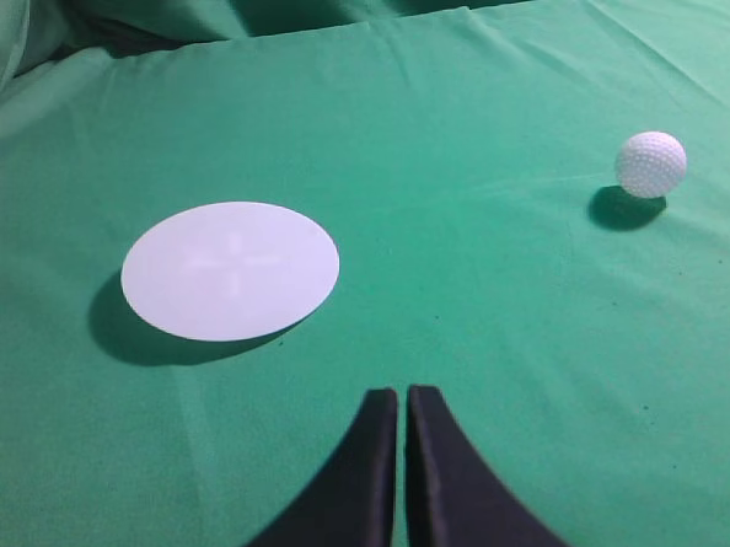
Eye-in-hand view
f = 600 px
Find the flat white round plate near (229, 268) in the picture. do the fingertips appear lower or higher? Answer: Lower.
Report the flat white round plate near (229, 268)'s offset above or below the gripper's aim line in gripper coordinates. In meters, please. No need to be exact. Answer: 0.05 m down.
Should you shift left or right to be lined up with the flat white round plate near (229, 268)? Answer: Left.
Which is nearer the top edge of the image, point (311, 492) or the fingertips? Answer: The fingertips.
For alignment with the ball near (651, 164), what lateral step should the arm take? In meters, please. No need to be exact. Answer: 0.15 m right.
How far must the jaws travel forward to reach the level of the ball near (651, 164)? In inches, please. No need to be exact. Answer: Roughly 10 in.
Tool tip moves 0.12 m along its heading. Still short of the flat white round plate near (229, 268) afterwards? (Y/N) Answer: Y.
